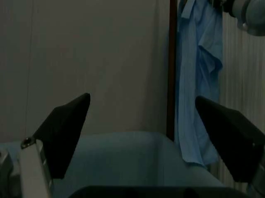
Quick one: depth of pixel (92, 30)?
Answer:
Around 58.7 centimetres.
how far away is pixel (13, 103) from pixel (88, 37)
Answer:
Around 32.4 centimetres.
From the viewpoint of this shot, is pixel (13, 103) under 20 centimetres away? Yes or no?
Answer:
No.
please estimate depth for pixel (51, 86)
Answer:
Around 48.5 centimetres.
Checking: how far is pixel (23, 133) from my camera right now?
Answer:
Around 43.5 centimetres.
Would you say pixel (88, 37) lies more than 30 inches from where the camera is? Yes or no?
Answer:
No.
